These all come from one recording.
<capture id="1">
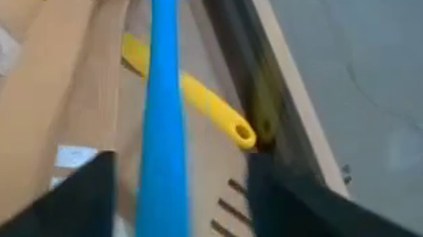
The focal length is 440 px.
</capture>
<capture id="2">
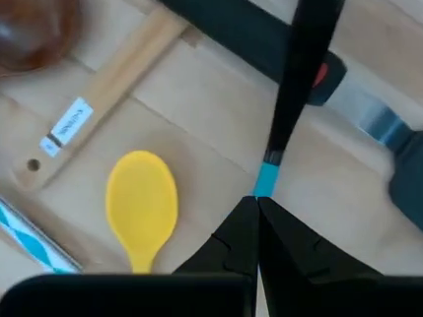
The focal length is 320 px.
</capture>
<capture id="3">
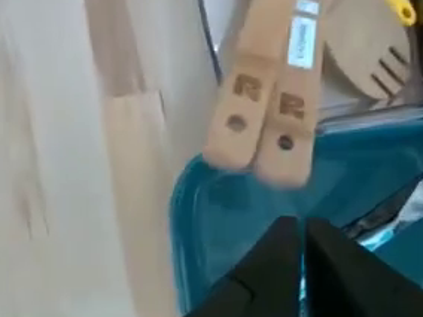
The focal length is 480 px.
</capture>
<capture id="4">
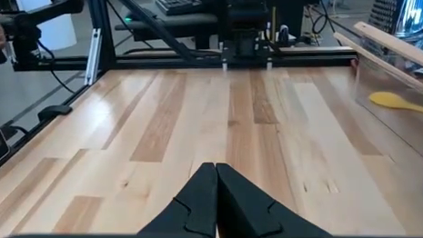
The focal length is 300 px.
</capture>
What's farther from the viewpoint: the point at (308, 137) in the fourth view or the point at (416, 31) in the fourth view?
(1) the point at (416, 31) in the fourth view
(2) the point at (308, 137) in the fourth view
(1)
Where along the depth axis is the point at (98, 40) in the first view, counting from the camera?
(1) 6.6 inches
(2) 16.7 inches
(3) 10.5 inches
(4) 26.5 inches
(1)
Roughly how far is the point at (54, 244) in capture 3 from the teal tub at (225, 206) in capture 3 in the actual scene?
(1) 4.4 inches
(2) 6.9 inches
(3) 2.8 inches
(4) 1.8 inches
(1)
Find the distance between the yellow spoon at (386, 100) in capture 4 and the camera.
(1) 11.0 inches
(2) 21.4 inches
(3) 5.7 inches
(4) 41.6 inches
(2)
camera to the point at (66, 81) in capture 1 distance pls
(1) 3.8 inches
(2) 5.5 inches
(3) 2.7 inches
(2)
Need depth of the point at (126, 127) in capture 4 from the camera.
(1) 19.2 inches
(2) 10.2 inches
(1)
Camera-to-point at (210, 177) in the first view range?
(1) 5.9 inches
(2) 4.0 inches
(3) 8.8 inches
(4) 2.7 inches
(3)
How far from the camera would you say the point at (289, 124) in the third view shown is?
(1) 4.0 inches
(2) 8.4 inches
(2)
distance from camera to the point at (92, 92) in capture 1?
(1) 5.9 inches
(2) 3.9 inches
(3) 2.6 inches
(1)
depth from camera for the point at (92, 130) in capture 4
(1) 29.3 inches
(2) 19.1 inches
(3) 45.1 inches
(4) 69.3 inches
(2)
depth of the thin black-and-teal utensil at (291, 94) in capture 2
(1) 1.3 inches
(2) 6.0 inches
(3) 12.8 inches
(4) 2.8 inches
(2)
